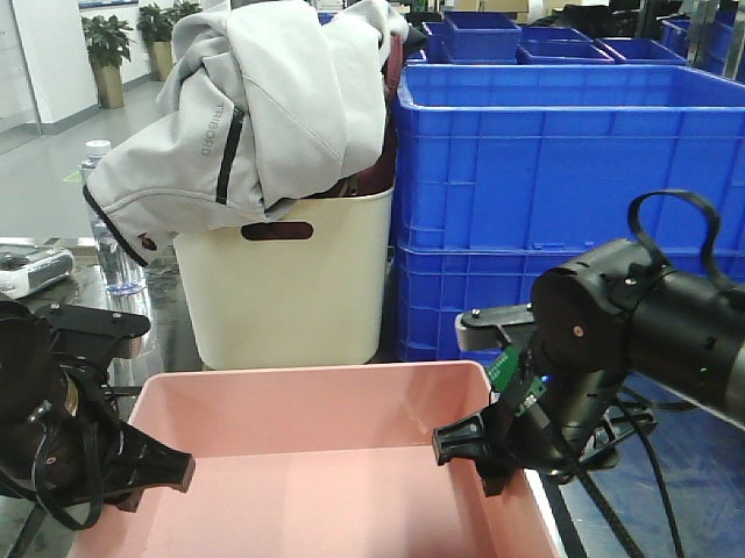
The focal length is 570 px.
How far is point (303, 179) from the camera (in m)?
0.518
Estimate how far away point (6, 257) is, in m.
0.872
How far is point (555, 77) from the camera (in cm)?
85.6
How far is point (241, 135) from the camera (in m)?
0.488
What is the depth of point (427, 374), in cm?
56.3
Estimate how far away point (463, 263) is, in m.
0.654
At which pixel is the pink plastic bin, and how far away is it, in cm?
(290, 460), 58.3 cm
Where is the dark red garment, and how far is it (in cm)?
(378, 180), 63.8 cm
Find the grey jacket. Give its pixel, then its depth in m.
(262, 106), 0.482 m
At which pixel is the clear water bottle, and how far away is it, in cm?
(123, 284), 89.5 cm
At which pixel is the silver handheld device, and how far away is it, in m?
(25, 269), 0.853 m
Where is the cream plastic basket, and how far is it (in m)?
(302, 286), 0.649 m
